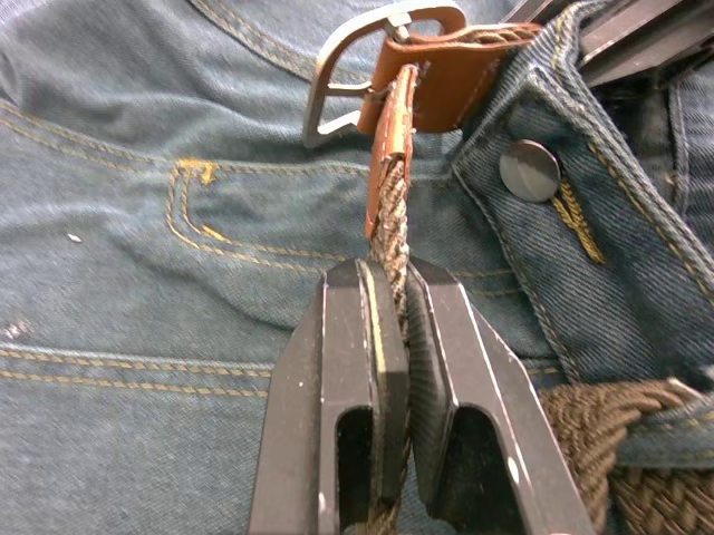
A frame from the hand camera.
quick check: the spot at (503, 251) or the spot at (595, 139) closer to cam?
the spot at (595, 139)
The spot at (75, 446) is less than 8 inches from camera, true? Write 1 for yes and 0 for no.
1
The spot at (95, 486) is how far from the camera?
roughly 4.1 inches
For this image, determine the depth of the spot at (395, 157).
roughly 3.3 inches
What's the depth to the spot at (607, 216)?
roughly 3.7 inches
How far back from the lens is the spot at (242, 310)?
roughly 4.8 inches
